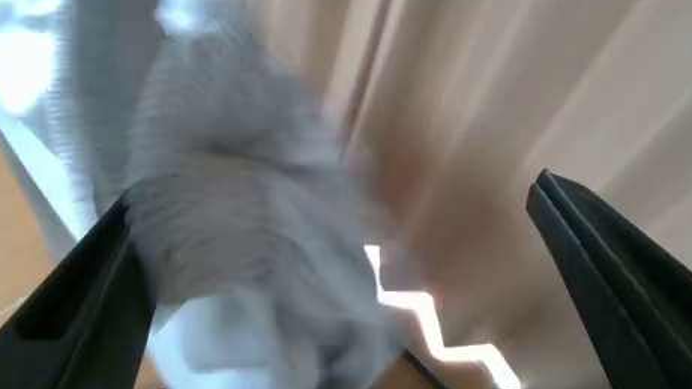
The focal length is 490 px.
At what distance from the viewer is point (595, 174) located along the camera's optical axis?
65.4 cm

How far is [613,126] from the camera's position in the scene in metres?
0.607

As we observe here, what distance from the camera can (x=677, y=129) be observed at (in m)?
0.559

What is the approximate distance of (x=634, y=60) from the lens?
1.808 ft

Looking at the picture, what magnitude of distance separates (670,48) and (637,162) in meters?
0.145

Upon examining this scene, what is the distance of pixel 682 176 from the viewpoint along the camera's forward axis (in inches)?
23.03

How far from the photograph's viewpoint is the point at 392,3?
27.78 inches

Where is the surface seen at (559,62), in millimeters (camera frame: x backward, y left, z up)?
(-613, -263, 163)

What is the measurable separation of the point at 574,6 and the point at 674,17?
100mm

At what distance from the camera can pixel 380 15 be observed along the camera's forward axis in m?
0.733

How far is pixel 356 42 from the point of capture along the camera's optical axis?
2.580ft

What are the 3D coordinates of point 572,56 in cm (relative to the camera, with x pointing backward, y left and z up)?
(-59.7, -27.2, 16.6)

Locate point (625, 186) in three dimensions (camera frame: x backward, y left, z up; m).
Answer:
(-0.636, -0.358, 0.009)

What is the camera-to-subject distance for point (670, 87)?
1.775 feet
